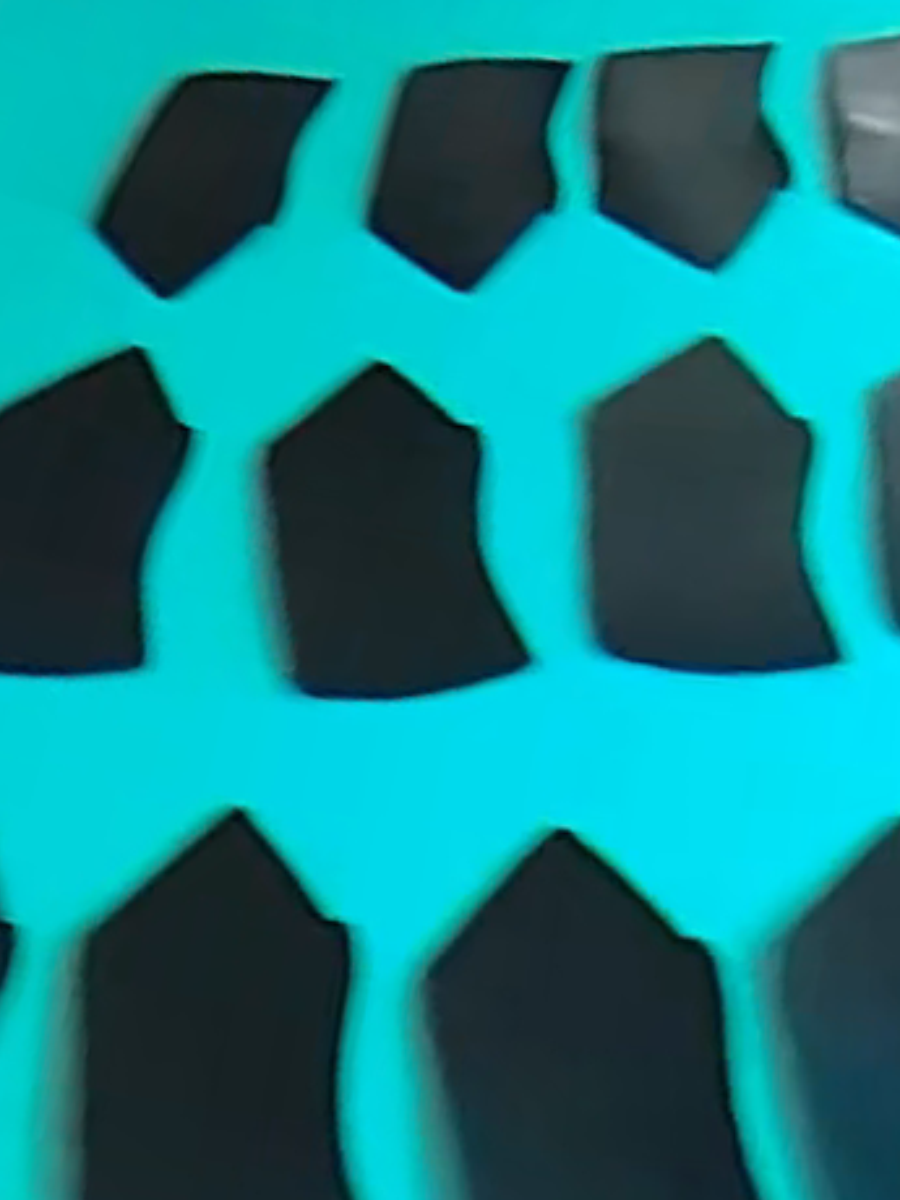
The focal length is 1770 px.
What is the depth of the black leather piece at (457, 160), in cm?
67.3
